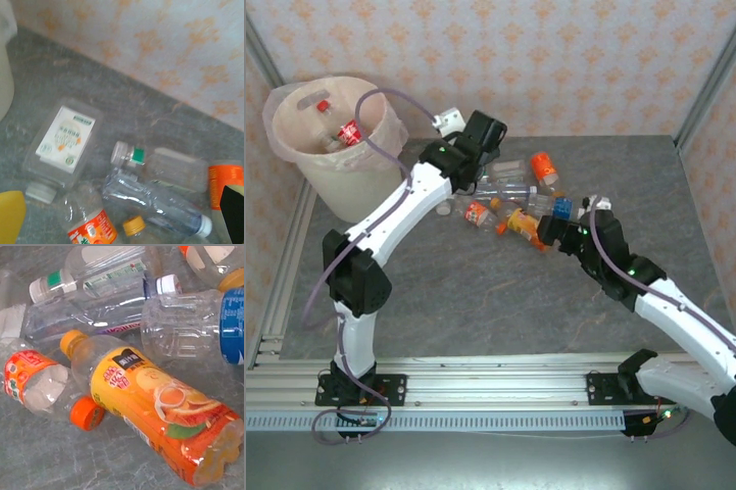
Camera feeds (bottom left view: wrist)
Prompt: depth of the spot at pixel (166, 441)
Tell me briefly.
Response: Its depth is about 9.7 inches.

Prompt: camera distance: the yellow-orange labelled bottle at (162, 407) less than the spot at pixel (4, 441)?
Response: Yes.

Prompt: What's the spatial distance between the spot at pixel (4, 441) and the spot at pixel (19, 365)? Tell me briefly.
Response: About 4.0 inches apart.

